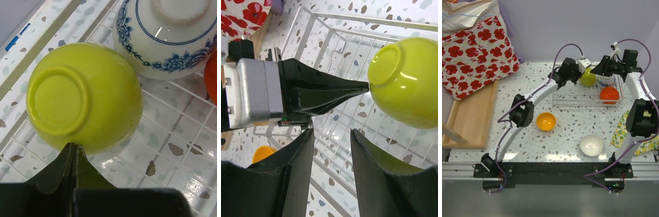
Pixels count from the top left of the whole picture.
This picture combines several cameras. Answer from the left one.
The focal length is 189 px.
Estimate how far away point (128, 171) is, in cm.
23.6
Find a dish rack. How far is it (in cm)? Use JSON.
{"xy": [178, 161], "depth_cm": 23.2}
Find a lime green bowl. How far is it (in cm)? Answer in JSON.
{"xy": [87, 94], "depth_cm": 13.2}
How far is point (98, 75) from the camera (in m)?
0.14
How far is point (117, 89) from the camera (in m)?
0.15
